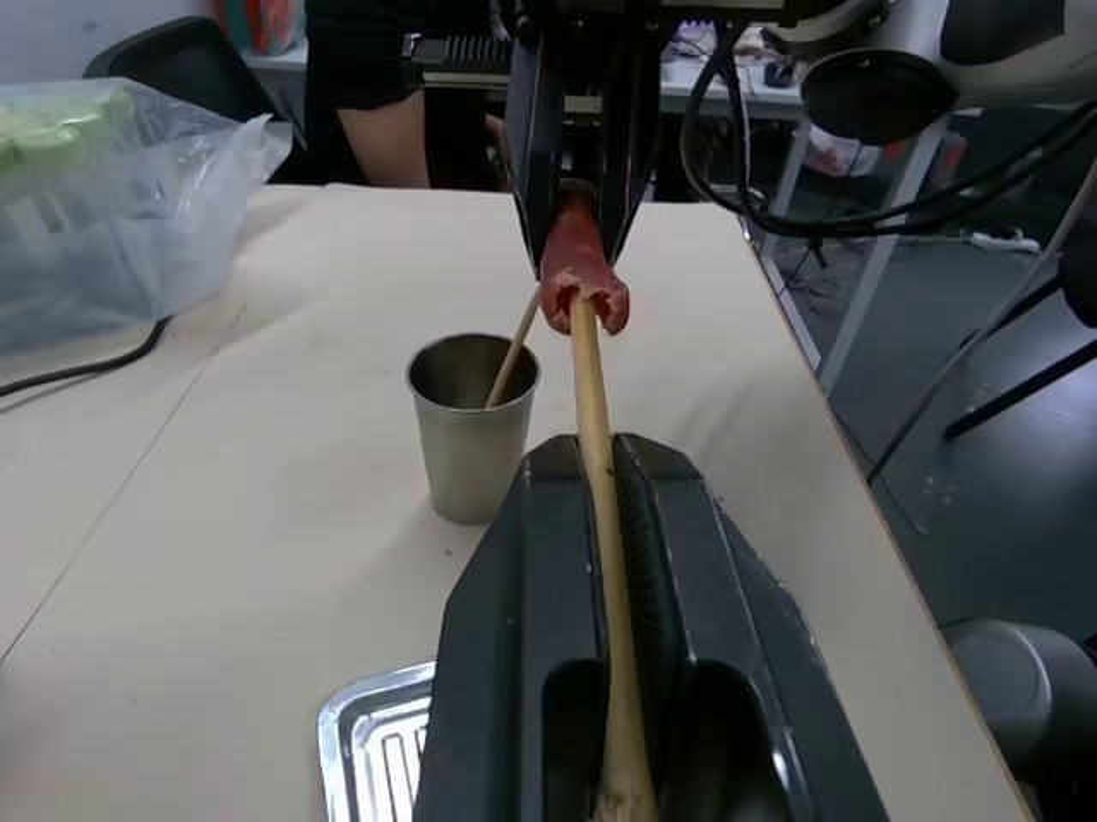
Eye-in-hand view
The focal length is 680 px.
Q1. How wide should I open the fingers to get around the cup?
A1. approximately 5 cm

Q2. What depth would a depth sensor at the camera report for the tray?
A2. approximately 26 cm

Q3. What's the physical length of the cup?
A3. approximately 9 cm

